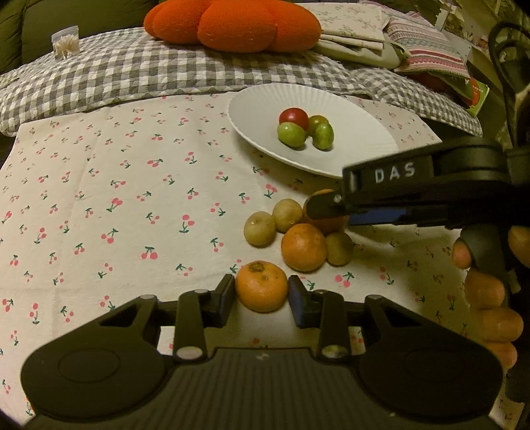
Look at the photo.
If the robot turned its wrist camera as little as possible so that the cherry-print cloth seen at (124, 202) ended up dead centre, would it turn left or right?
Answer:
left
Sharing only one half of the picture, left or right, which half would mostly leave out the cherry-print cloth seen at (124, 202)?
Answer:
right
